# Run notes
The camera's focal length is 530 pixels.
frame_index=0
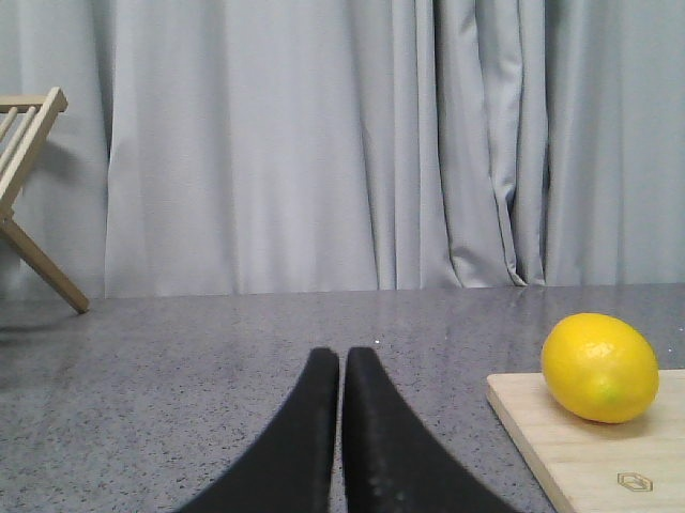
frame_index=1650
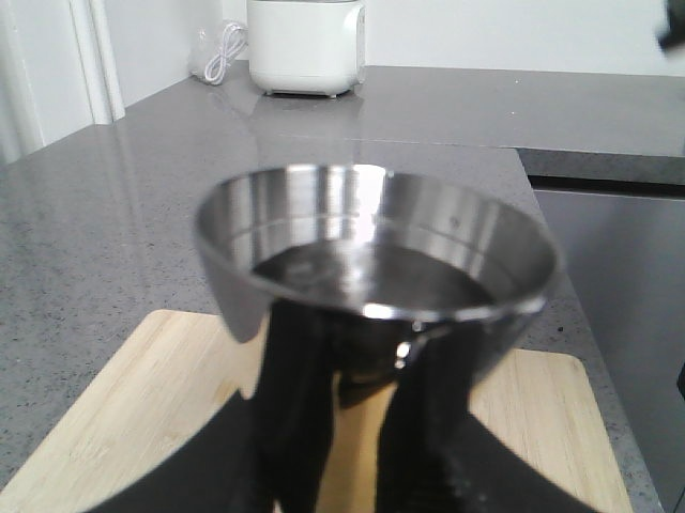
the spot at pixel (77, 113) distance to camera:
76 cm
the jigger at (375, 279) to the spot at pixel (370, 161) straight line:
59 cm
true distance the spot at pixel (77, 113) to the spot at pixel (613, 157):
75 cm
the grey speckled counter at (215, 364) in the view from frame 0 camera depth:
49 cm
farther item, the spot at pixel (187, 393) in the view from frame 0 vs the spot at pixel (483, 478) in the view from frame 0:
the spot at pixel (187, 393) in the view from frame 0
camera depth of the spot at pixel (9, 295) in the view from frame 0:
72 cm
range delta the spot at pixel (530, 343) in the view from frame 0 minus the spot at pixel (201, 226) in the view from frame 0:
-19 cm
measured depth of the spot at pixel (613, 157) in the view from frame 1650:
72 cm
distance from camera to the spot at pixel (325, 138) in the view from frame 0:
69 cm
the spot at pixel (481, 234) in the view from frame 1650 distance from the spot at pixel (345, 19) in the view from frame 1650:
91 cm
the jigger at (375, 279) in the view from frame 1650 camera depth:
9 cm
